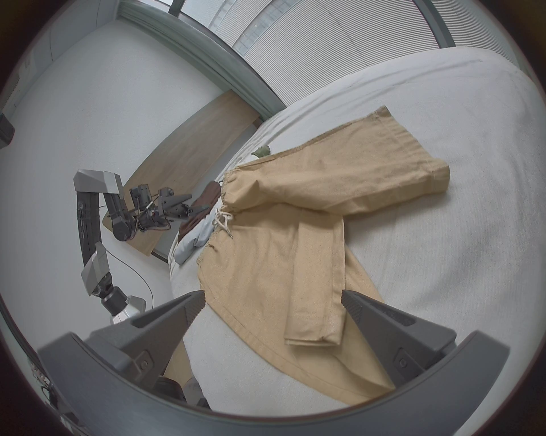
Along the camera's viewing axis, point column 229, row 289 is 23cm out.
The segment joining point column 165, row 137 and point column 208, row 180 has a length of 48cm.
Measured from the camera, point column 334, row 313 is 9cm away.
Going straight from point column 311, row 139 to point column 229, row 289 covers 37cm.
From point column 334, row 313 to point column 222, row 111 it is 144cm.
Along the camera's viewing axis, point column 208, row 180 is 102cm out.
